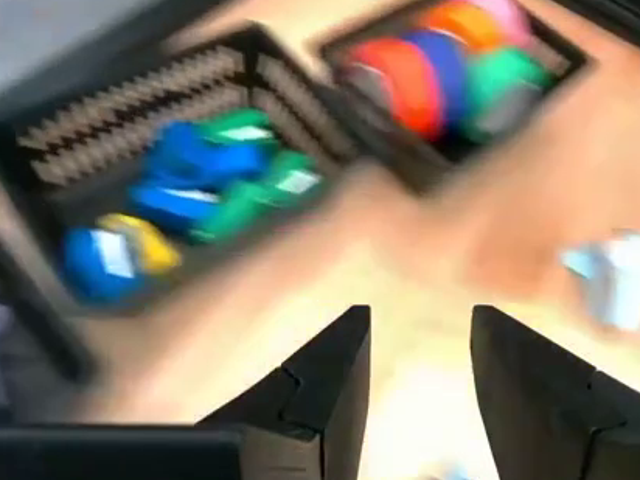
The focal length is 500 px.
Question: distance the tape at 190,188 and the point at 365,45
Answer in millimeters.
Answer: 128 millimeters

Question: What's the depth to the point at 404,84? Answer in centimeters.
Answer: 27.3 centimeters

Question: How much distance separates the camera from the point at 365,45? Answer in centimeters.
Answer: 28.9 centimeters

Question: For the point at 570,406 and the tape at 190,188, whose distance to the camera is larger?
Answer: the tape at 190,188

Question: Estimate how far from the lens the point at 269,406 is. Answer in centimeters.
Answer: 6.3 centimeters

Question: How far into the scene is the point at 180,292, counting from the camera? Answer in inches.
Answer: 10.3 inches

